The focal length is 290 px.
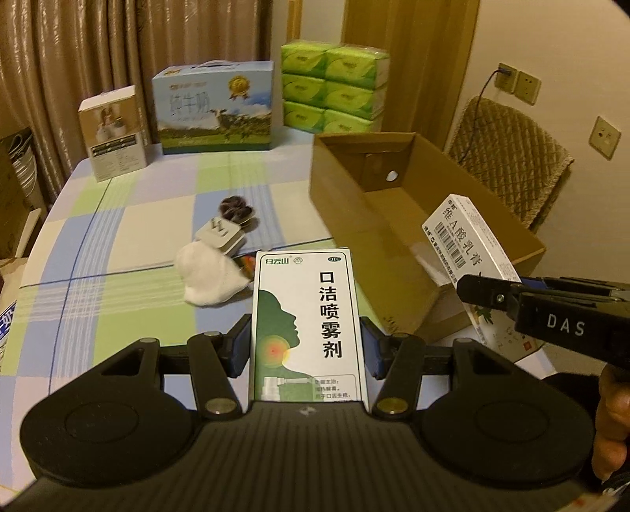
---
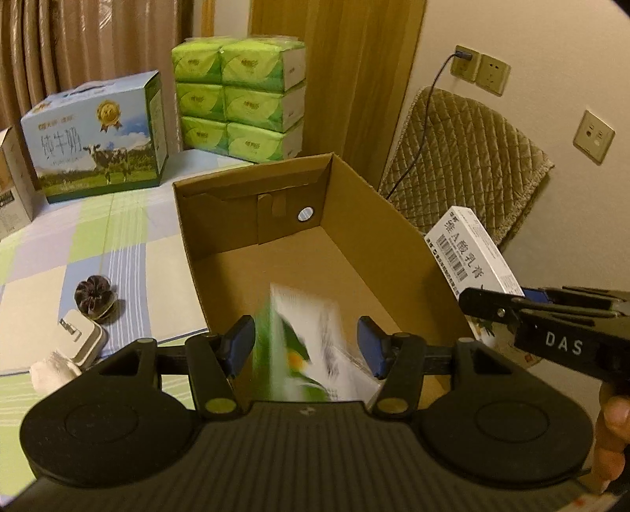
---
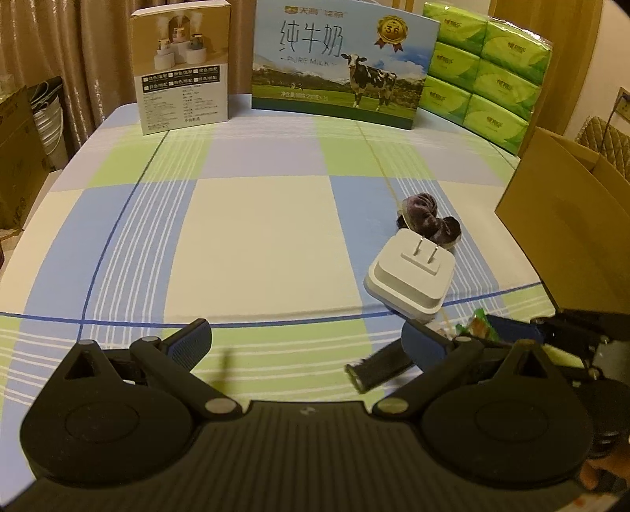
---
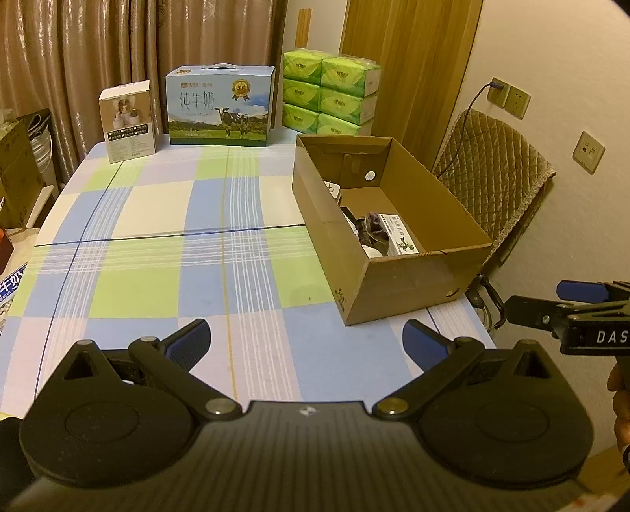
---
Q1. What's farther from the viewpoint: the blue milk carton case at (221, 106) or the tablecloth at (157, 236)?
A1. the blue milk carton case

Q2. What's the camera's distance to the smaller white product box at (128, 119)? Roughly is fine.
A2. around 56 centimetres

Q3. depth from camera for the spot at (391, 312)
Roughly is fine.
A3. around 39 centimetres

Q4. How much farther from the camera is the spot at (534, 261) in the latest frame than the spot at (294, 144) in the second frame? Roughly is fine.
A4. 14 centimetres

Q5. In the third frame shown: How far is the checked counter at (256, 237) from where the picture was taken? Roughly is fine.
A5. around 25 centimetres

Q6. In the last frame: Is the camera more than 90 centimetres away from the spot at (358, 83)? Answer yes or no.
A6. no

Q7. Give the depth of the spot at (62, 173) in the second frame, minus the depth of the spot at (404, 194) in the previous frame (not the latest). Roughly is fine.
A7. 8 centimetres

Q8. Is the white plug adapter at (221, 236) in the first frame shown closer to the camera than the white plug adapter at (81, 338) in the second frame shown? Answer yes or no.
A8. no

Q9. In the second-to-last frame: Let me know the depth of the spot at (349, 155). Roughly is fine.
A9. around 36 centimetres

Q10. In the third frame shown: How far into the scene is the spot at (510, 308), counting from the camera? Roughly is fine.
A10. around 22 centimetres

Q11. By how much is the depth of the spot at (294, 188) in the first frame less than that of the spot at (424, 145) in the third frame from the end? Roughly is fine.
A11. 15 centimetres

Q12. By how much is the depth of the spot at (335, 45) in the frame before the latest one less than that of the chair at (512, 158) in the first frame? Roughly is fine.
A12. 33 centimetres

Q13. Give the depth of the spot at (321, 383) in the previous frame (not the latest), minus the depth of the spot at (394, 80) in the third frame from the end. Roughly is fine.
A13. -55 centimetres

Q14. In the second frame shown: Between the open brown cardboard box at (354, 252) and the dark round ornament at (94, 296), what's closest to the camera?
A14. the dark round ornament

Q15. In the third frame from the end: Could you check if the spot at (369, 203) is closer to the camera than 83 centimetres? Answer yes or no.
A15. yes

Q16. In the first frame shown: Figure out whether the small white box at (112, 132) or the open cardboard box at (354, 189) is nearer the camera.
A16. the open cardboard box

